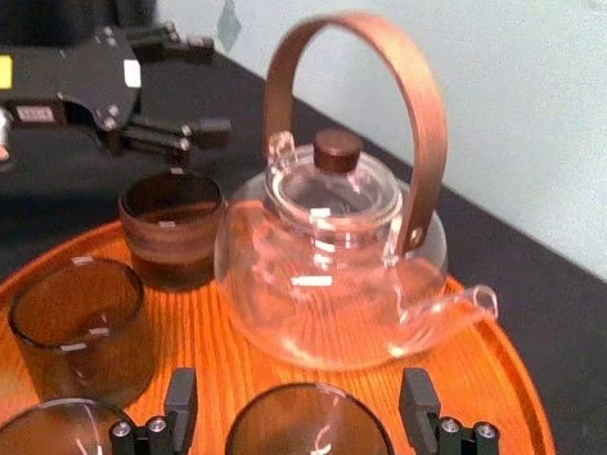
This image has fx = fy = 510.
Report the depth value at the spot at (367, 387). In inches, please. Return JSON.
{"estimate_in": 11.7}
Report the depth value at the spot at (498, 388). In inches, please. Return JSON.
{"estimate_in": 11.8}
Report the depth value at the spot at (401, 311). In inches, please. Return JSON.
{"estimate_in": 10.7}
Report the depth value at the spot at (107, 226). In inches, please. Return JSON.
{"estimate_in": 14.8}
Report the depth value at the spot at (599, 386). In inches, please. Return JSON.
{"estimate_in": 12.3}
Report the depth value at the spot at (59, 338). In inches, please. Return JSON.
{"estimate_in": 11.4}
